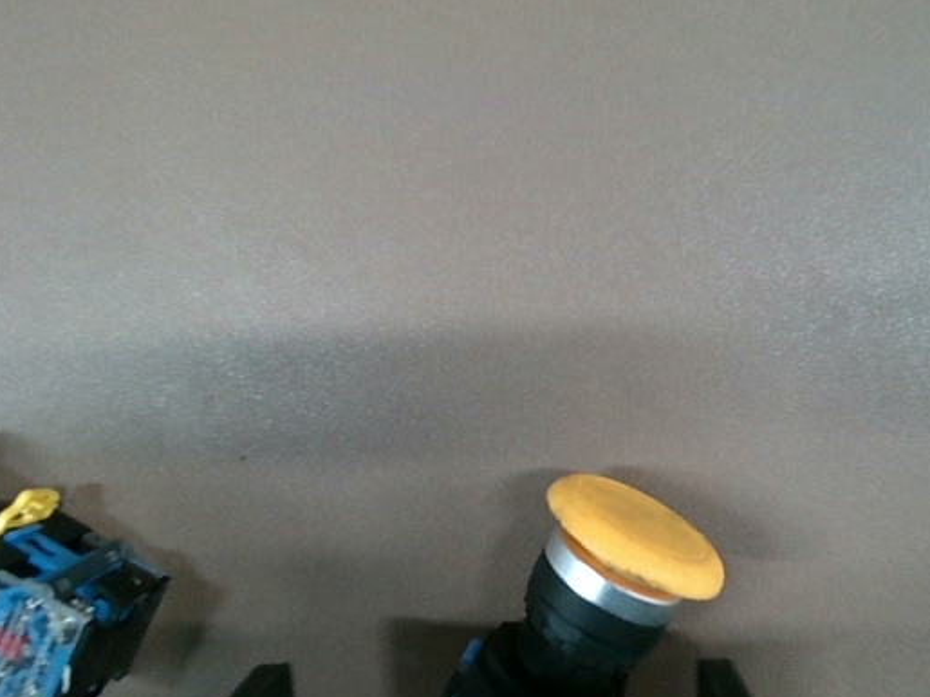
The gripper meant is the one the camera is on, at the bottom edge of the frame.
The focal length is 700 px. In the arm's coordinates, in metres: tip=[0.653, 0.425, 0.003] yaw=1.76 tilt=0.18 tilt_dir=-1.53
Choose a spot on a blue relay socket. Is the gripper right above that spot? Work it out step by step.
Blue relay socket: at (58, 598)
Where the gripper would land: (496, 676)
Gap right in the image ≈ -0.094 m
Gap up in the image ≈ 0.022 m
Image right, in the arm's axes = (cos(yaw), sin(yaw)) = (cos(1.76), sin(1.76)) = (-0.188, 0.982)
Image up, in the arm's axes = (-sin(yaw), cos(yaw)) = (-0.982, -0.188)
Move = gap right × image right + gap up × image up = -0.094 × (-0.188, 0.982) + 0.022 × (-0.982, -0.188) = (-0.004, -0.096) m
New position = tip + move = (0.653, 0.425) + (-0.004, -0.096) = (0.649, 0.329) m
Length of the move = √((-0.004)² + (-0.096)²) = 0.096 m
Lined up (within 0.02 m)? 0.096 ≥ 0.02, so no
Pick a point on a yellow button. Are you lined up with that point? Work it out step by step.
Yellow button: at (640, 540)
Where the gripper would land: (496, 676)
Gap right in the image ≈ 0.034 m
Gap up in the image ≈ 0.039 m
Image right, in the arm's axes = (cos(yaw), sin(yaw)) = (cos(1.76), sin(1.76)) = (-0.188, 0.982)
Image up, in the arm's axes = (-sin(yaw), cos(yaw)) = (-0.982, -0.188)
Move = gap right × image right + gap up × image up = 0.034 × (-0.188, 0.982) + 0.039 × (-0.982, -0.188) = (-0.045, 0.026) m
New position = tip + move = (0.653, 0.425) + (-0.045, 0.026) = (0.608, 0.451) m
Length of the move = √((-0.045)² + 0.026²) = 0.052 m
Lined up (within 0.02 m)? 0.052 ≥ 0.02, so no
